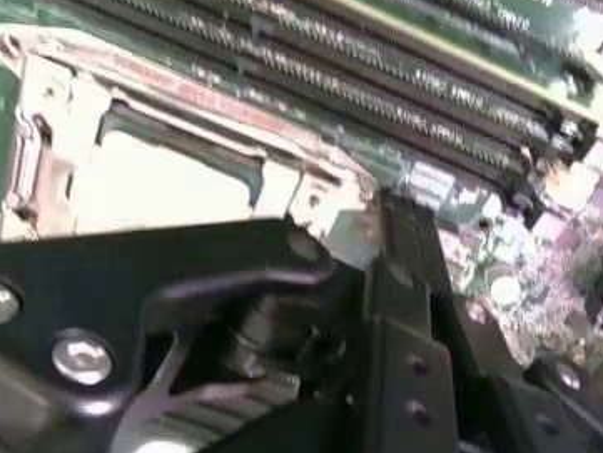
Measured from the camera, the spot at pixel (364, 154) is 7 inches away.
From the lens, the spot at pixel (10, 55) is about 7 inches away.
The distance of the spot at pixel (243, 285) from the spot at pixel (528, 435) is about 2 inches.
